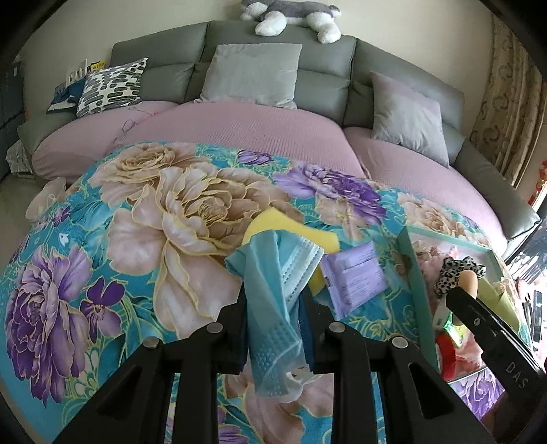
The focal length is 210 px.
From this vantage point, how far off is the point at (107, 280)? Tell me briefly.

17.6 centimeters from the camera.

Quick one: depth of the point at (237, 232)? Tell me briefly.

Estimated at 24.9 centimeters.

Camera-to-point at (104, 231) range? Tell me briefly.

Depth: 21.4 centimeters.

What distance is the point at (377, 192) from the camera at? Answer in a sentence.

The camera is 37.5 centimeters from the point at (377, 192).

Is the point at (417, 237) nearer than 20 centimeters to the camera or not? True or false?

False.

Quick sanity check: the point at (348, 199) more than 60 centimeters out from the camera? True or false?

False.

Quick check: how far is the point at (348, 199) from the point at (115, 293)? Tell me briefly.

approx 36.1 centimeters

